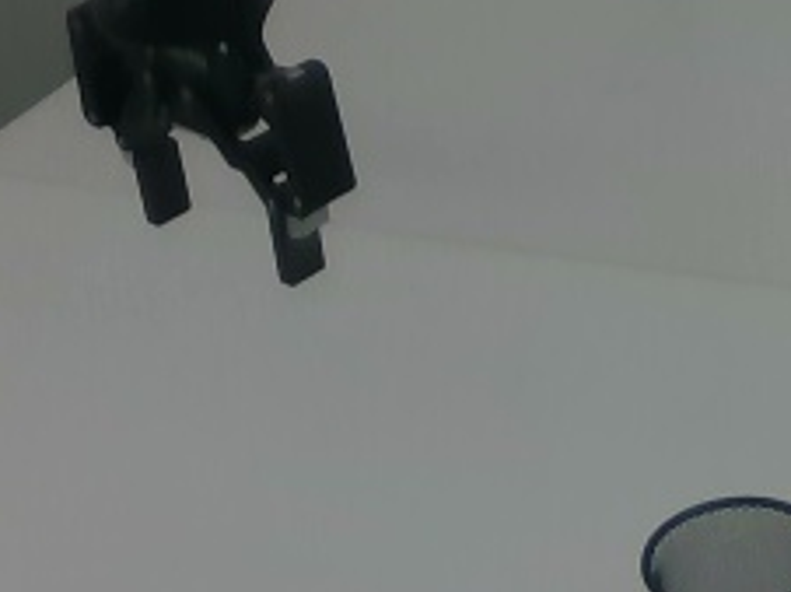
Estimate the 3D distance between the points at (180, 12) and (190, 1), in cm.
0.6
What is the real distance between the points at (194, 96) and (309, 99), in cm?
5.3
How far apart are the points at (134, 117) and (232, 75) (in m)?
0.08
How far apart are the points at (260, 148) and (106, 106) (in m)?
0.10
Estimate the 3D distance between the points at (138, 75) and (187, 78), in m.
0.03
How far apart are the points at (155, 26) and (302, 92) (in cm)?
6.4
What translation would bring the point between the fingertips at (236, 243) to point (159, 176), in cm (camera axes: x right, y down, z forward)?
-3.7, -3.1, 1.1
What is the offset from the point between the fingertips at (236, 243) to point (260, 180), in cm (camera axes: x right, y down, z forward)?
2.1, -2.3, -6.3
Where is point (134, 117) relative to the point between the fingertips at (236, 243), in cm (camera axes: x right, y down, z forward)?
-3.9, -5.3, -2.8
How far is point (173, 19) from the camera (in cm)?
85.5
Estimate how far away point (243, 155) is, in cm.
88.9
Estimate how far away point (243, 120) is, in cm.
89.5
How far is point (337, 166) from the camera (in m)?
0.89
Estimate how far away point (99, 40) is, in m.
0.94
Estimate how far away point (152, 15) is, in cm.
85.4
